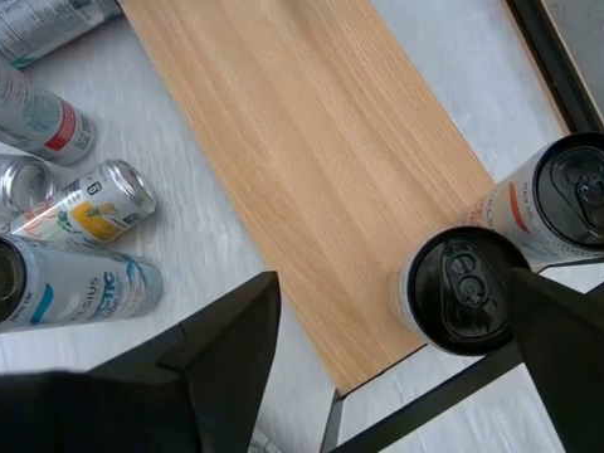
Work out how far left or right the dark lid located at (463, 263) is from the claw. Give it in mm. right: 36 mm
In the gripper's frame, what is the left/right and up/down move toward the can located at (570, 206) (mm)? right: 85 mm, then up: 1 mm
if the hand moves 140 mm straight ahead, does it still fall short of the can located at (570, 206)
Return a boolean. false
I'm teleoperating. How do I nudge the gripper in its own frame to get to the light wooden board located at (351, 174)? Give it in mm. left: 11 mm, then down: 23 mm, then forward: 240 mm
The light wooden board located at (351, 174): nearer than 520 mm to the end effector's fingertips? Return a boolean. true
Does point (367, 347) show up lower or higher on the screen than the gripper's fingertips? lower
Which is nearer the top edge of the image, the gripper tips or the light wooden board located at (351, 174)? the light wooden board located at (351, 174)
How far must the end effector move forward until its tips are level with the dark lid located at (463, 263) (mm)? about 61 mm
